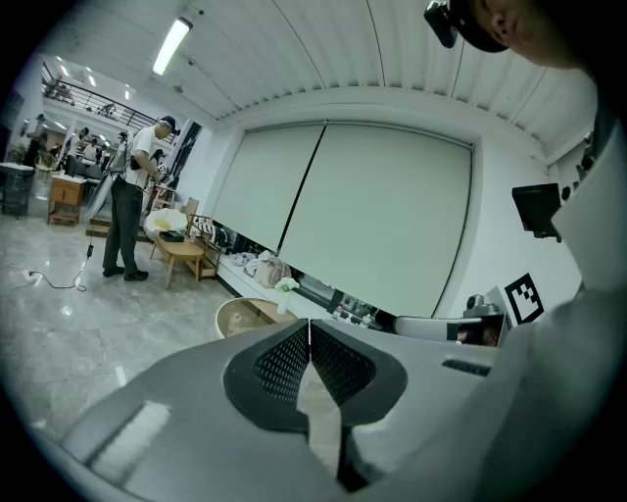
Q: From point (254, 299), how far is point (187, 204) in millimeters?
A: 3059
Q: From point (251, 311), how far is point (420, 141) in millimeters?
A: 2361
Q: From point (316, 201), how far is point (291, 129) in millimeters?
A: 1326
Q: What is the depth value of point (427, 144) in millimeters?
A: 1139
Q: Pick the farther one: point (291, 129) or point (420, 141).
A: point (291, 129)
